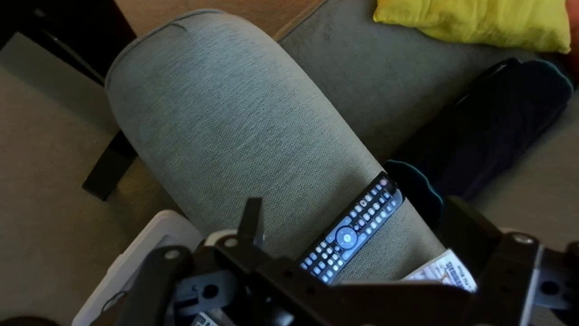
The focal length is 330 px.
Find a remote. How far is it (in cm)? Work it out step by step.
Location: (347, 237)
Edges: (338, 215), (366, 241)
Apparent size = sqrt((366 - 338)^2 + (241 - 215)^2) = 38 px
Physical size ≈ 4.7 cm
Distance = focal length * physical size / apparent size = 330 * 4.7 / 38 = 40.8 cm
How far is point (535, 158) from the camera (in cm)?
62.0
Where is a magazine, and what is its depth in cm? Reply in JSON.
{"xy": [445, 271], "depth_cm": 42.5}
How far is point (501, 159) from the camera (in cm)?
60.8
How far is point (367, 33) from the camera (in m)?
0.741
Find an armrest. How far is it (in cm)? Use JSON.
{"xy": [239, 122], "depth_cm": 42.7}
